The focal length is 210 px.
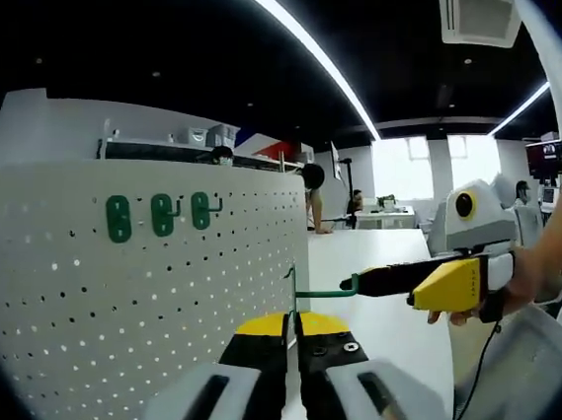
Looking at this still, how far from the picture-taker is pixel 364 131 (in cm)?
492.3

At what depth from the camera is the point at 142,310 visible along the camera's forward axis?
0.164m

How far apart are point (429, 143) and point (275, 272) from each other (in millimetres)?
6206

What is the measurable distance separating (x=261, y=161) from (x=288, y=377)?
3.277 metres

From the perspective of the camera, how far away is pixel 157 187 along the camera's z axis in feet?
0.630

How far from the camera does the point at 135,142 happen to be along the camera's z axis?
169.4 cm

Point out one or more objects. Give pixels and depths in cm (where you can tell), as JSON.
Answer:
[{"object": "white table", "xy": [384, 320], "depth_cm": 43.6}, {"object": "green hook assembly", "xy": [325, 294]}, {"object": "white pegboard mounting plate", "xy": [166, 310], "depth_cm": 18.8}]

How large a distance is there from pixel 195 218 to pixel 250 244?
10.4cm

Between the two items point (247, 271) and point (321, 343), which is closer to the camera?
point (321, 343)

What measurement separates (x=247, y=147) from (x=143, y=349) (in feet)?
13.164

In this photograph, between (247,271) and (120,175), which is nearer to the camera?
(120,175)

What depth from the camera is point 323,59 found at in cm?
190.0

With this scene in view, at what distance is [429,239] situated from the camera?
109.9 cm

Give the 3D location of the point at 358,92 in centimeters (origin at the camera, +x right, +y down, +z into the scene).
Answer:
(138.7, -217.4, 320.7)

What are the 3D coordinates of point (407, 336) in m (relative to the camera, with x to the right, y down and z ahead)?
(0.286, 0.288, 0.346)

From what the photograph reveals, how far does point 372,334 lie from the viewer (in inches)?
15.34

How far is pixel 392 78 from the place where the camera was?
8.654ft

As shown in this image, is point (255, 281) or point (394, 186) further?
point (394, 186)
